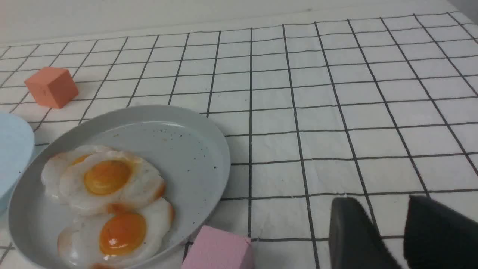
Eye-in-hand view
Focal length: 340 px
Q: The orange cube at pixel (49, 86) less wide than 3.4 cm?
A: no
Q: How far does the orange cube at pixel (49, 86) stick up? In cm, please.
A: 3.4
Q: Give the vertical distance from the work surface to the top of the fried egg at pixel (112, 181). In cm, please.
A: 2.3
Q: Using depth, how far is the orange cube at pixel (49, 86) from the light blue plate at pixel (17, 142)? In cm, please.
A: 7.1
